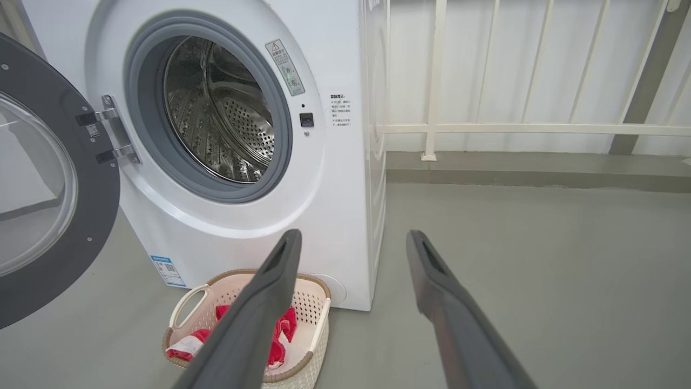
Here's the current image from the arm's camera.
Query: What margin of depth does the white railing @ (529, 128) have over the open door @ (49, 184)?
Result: about 678 mm
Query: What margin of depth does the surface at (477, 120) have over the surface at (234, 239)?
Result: about 578 mm
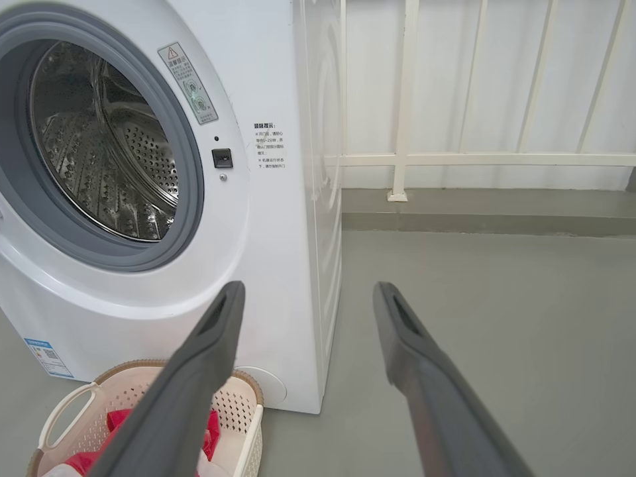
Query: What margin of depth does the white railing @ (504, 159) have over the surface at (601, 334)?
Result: about 410 mm
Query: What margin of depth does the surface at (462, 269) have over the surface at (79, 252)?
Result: about 440 mm
